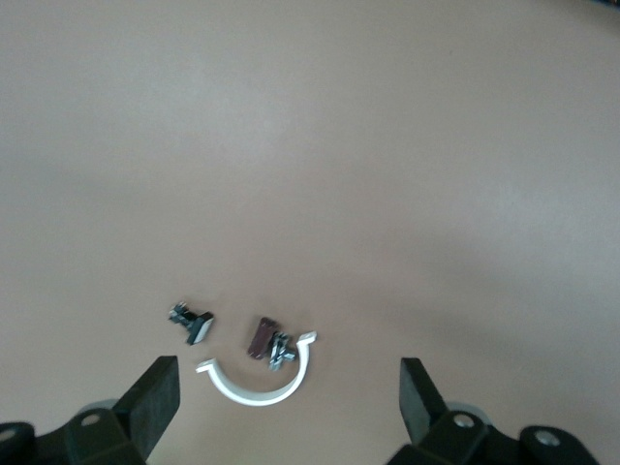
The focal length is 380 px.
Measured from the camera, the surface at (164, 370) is fourteen centimetres away.
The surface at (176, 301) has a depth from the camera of sixty-one centimetres.
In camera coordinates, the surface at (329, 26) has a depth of fifty-three centimetres.
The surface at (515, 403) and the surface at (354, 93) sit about fifty-four centimetres from each other.
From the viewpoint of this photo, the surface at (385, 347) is fifty-nine centimetres away.
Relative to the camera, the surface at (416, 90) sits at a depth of fifty-three centimetres.
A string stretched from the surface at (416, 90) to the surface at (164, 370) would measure fifty-one centimetres.
